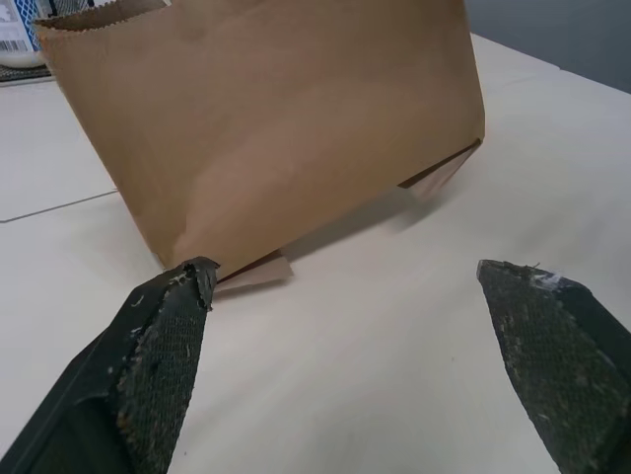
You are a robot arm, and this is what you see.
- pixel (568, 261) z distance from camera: 26 cm
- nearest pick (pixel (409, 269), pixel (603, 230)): Pixel (409, 269)
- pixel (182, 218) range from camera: 20 cm
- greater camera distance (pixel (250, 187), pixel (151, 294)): Pixel (250, 187)
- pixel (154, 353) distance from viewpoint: 7 cm
